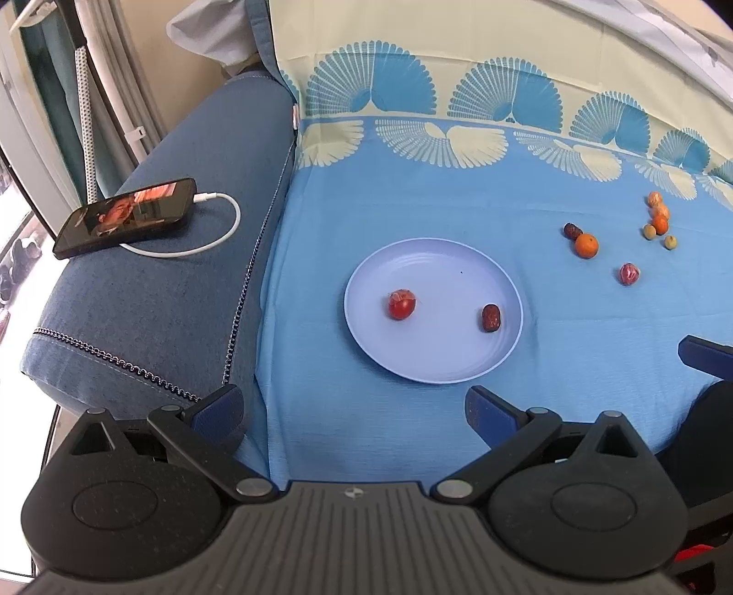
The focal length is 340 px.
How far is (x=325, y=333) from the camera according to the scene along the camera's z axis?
38.0 cm

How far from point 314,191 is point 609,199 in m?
0.566

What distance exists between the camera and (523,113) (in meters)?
0.603

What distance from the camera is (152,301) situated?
0.249 m

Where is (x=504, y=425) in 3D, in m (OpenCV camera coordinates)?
(0.050, 0.041, 0.103)

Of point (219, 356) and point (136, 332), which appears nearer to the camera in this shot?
point (136, 332)

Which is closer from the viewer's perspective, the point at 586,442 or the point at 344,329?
the point at 586,442

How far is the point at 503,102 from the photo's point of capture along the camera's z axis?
59.3 centimetres

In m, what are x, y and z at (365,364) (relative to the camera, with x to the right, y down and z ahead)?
(0.009, 0.062, 0.356)

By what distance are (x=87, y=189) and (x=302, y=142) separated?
481 millimetres

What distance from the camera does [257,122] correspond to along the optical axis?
0.477m

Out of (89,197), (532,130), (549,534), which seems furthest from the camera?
(532,130)

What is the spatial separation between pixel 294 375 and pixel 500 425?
271mm

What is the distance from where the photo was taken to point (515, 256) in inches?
17.34

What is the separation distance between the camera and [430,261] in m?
0.431

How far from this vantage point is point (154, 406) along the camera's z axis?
0.217 m

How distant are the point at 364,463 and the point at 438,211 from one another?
379 mm
